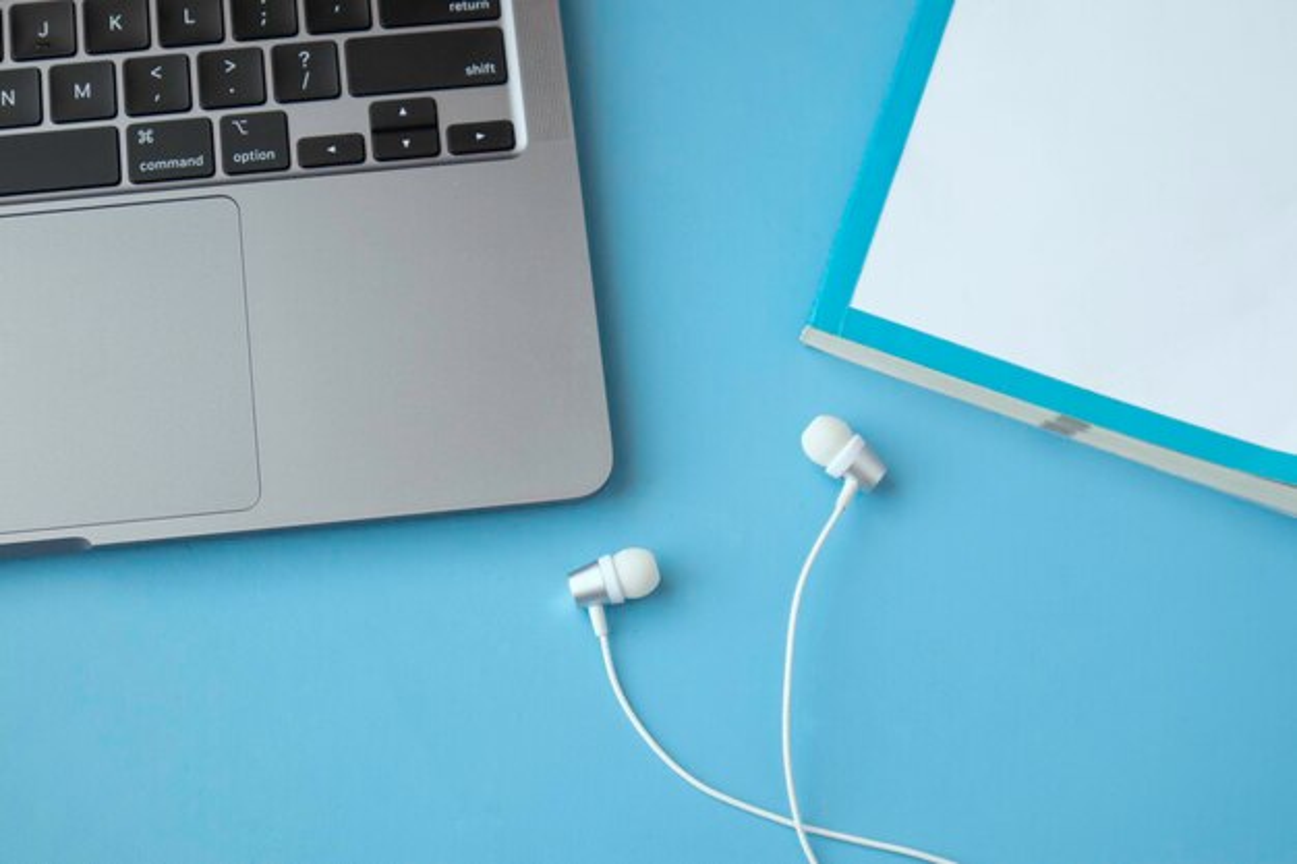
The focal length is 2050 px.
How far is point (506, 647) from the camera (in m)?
0.531
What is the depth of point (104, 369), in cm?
52.1
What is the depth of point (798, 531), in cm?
54.0
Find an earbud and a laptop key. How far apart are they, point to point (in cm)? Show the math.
Earbud: at (614, 583), depth ≈ 52.0 cm
Laptop key: at (425, 61), depth ≈ 53.1 cm
Gap in the image plane ≈ 14.3 cm
Depth gap = 53.1 − 52.0 = 1.1 cm
Straight-line distance = √(gap in the image plane² + depth gap²) = √(14.3² + 1.1²) = 14.3 cm
